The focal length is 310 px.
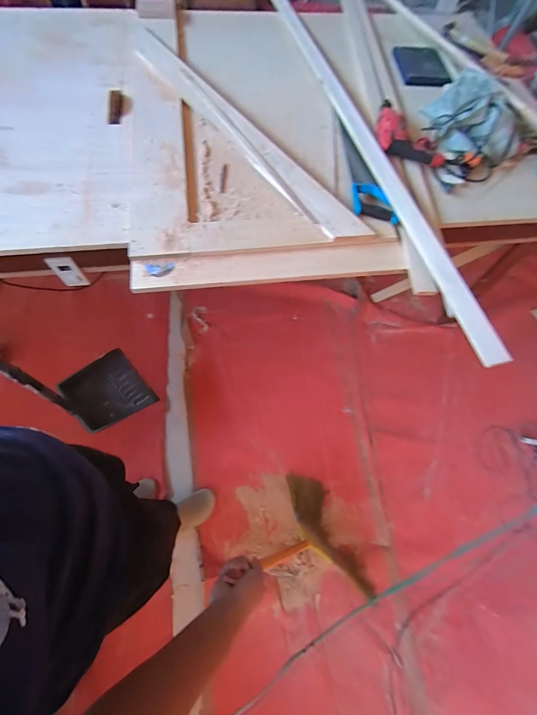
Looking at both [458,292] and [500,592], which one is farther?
[500,592]

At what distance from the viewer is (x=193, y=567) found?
1.189 meters

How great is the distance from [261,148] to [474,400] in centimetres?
145.6

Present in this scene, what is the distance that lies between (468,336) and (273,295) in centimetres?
109.4

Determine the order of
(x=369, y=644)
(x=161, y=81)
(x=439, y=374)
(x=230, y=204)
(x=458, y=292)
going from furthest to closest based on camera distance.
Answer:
1. (x=439, y=374)
2. (x=369, y=644)
3. (x=161, y=81)
4. (x=230, y=204)
5. (x=458, y=292)

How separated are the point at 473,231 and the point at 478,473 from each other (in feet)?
3.418

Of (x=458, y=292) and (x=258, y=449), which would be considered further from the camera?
(x=258, y=449)

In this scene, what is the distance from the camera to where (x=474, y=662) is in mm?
1110

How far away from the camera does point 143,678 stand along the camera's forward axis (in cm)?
39.1

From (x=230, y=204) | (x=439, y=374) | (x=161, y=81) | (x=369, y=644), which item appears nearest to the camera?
(x=230, y=204)

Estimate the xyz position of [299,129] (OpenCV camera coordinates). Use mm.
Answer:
(132, -974, 1326)

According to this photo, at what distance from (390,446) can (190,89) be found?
1610mm

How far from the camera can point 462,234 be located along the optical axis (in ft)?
3.198

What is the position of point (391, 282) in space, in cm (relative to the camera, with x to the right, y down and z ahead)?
(65.3, -39.9, 165.2)

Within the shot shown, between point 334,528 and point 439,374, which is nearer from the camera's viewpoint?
point 334,528

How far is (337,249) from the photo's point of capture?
83.6cm

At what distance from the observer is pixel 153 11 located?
1.224m

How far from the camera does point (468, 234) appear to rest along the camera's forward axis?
973 mm

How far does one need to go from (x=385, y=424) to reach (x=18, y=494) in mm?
1457

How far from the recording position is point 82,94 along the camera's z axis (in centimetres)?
105.7

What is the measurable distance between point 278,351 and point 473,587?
127.8 centimetres

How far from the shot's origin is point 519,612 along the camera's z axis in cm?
119.0

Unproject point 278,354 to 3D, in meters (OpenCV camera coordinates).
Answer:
(0.052, -0.018, 1.623)
